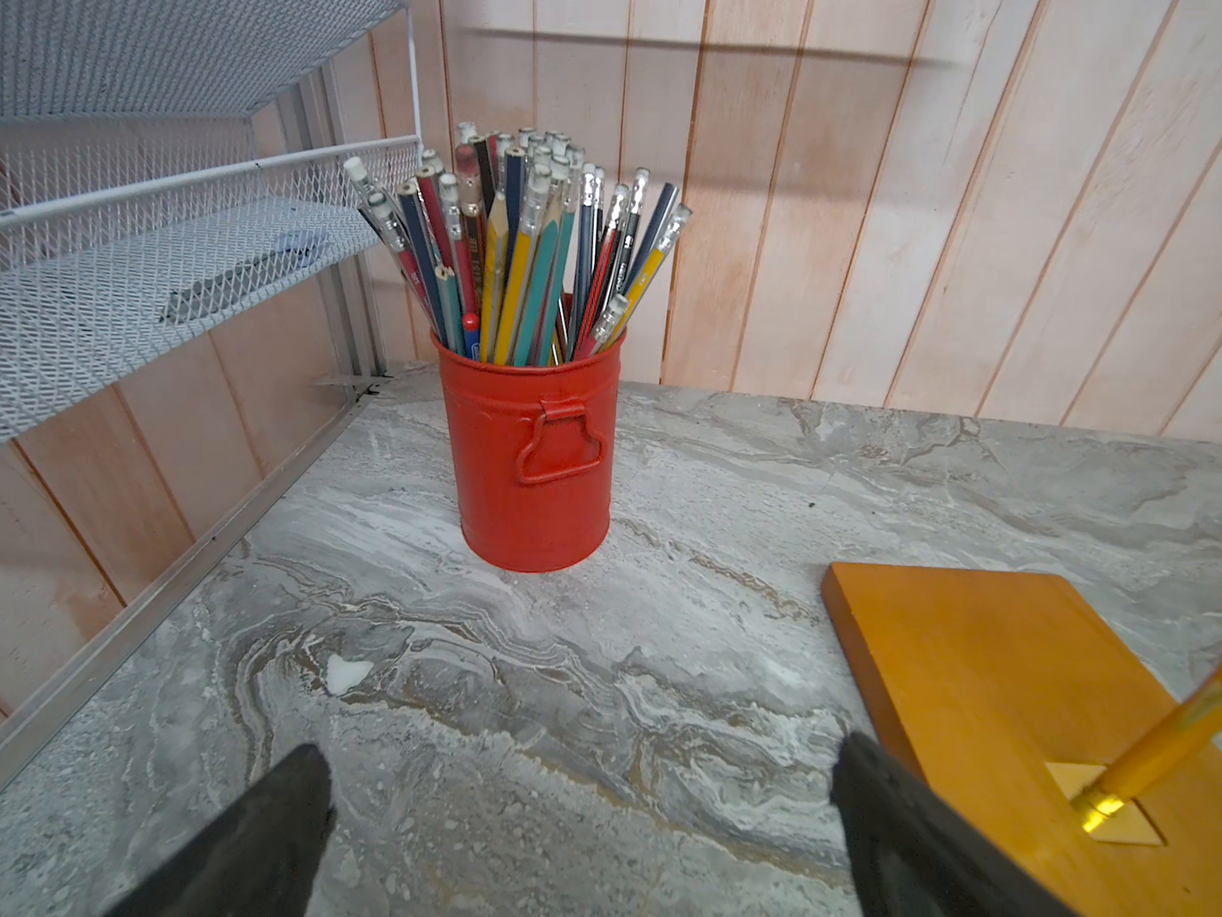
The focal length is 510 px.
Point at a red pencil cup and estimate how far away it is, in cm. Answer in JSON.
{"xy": [531, 422], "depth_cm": 23.1}
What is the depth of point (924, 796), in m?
0.075
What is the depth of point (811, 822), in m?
0.193
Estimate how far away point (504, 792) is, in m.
0.197
